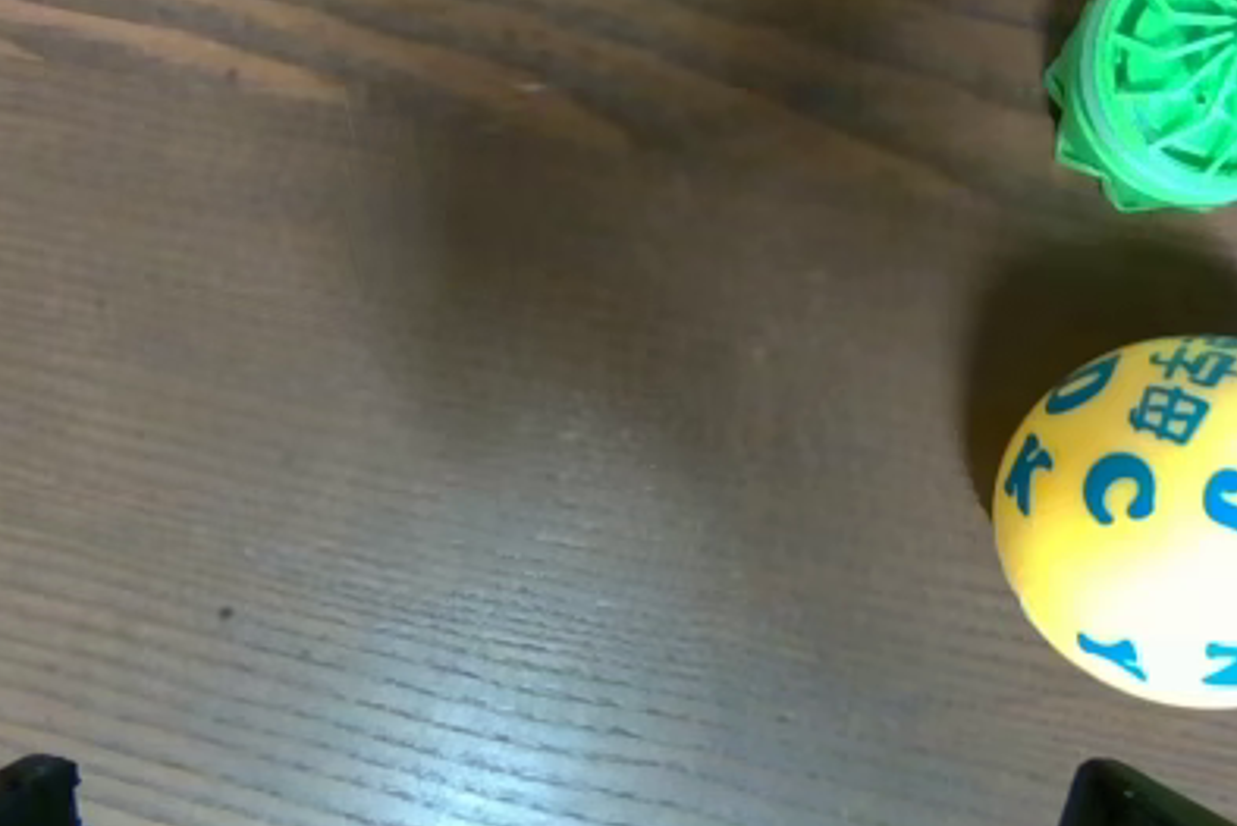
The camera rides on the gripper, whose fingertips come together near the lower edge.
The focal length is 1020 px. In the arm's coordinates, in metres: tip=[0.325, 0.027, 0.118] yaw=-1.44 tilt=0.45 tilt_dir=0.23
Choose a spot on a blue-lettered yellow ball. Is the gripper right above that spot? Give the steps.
Blue-lettered yellow ball: at (1207, 497)
Where the gripper would land: (576, 603)
Gap right in the picture ~ 0.099 m
Gap up in the picture ~ 0.028 m
Picture right, in the arm's axes = (cos(yaw), sin(yaw)) = (cos(-1.44), sin(-1.44)) = (0.130, -0.991)
Picture up, in the arm's axes = (-sin(yaw), cos(yaw)) = (0.991, 0.130)
Move = gap right * picture right + gap up * picture up = 0.099 * (0.130, -0.991) + 0.028 * (0.991, 0.130) = (0.041, -0.094) m
Target = tip + move = (0.325, 0.027) + (0.041, -0.094) = (0.366, -0.067) m
Length of the move = sqrt(0.041**2 + (-0.094)**2) = 0.103 m
Lined up (within 0.02 m)? 0.103 >= 0.02, so no
